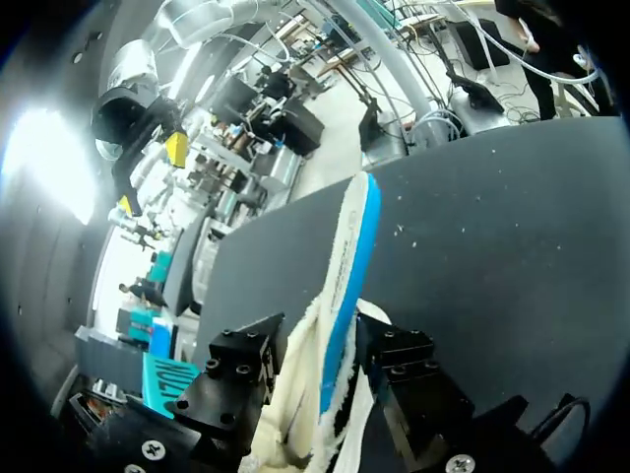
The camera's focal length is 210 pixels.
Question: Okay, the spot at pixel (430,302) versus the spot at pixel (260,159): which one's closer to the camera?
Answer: the spot at pixel (430,302)

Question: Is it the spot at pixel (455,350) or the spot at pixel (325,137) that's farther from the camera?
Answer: the spot at pixel (325,137)

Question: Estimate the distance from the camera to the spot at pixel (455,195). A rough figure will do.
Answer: 0.17m

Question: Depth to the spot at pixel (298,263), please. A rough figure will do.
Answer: 0.29m

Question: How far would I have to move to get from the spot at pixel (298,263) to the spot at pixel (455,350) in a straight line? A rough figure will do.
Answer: 0.22m

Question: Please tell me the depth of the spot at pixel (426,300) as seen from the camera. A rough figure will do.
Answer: 0.15m

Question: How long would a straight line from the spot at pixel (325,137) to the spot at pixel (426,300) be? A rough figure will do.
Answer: 2.26m

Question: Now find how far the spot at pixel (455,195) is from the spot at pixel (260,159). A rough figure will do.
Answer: 1.98m

